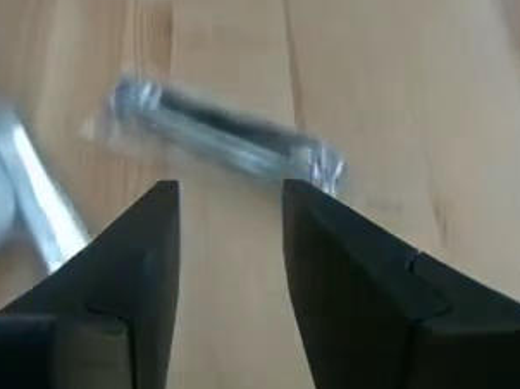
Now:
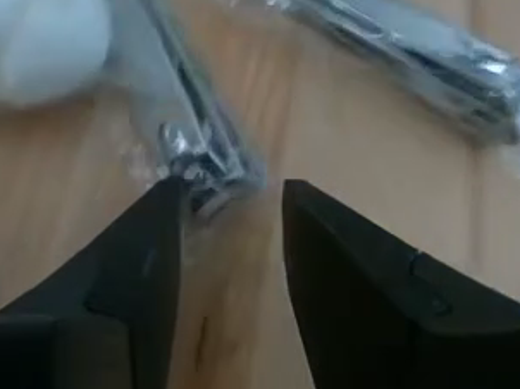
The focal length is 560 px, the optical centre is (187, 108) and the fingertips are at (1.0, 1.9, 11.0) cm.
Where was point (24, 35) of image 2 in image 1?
out of view
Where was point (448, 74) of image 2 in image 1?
[277, 168]
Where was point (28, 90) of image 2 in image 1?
out of view
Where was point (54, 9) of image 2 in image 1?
out of view
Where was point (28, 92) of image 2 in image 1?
out of view
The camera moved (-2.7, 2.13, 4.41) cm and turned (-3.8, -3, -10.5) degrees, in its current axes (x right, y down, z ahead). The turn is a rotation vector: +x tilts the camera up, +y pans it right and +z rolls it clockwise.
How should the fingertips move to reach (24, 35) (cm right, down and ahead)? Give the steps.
Same point in image 1: out of view, so can't triangulate
Estimated depth: about 10.3 cm
Right of the camera = (x - centre x) * depth / focal length = (24 - 187) * 10.3 / 560 = -3.0 cm
Down from the camera = (y - centre y) * depth / focal length = (35 - 108) * 10.3 / 560 = -1.3 cm
Offset = (right, down, depth) - fingertips = (-3.0, -1.3, 10.3) - (1.0, 1.9, 11.0) = (-4.0, -3.2, -0.7) cm
Would the fingertips close on that exact spot? no
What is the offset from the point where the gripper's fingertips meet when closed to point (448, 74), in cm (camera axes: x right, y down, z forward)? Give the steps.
Same point in image 1: (277, 168)
Lens distortion: small
Corrected for the turn = (277, 168) rotated by (3.8, 3, 10.5) degrees = (297, 149)
Parallax in x = 297 - 448 = -151 px
Pixels from centre = 297 - 187 = 110 px
Depth = (focal length * move right - pixels from centre * move ahead) / parallax = (560 * (-2.7) - 110 * 4.41) / (-151) = (-1512 - 485.1) / (-151) = -1997.1 / (-151) = 13.2 cm
Right of the camera = (x - centre x) * depth / focal length = (448 - 187) * 13.2 / 560 = 6.2 cm
Down from the camera = (y - centre y) * depth / focal length = (74 - 108) * 13.2 / 560 = -0.8 cm
Offset = (right, down, depth) - fingertips = (6.2, -0.8, 13.2) - (1.0, 1.9, 11.0) = (5.2, -2.7, 2.2) cm
Would the fingertips close on that exact spot? no
